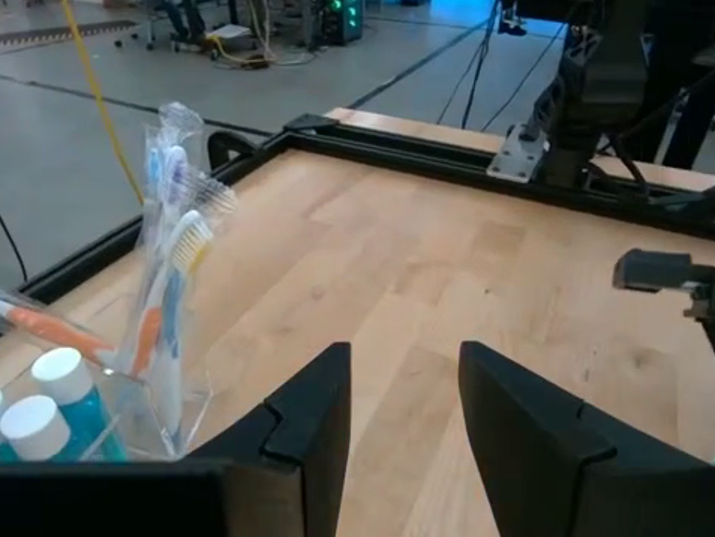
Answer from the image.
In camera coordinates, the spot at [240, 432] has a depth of 0.07 m.
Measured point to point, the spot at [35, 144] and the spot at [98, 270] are 2.87 m apart.
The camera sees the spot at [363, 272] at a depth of 0.46 m.
